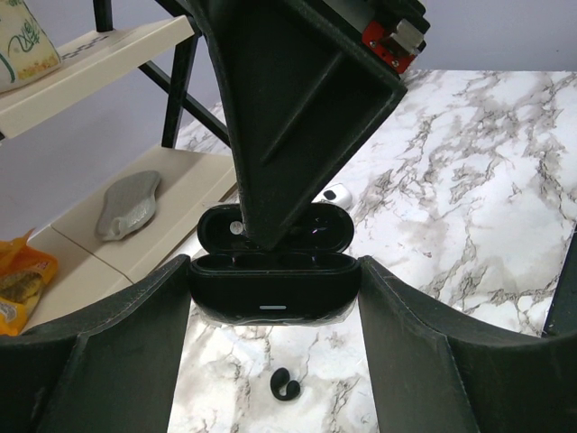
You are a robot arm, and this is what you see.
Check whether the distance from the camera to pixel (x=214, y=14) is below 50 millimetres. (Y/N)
N
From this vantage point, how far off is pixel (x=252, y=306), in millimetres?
It's 131 millimetres away.
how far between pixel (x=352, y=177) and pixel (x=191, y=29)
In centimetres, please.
Looks like 27.1 centimetres.
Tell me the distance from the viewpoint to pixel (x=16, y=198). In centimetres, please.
Roughly 57.5 centimetres.
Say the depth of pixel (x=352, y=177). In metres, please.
The camera is 0.485 metres from pixel (x=352, y=177).
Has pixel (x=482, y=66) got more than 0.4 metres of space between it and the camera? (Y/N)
Y
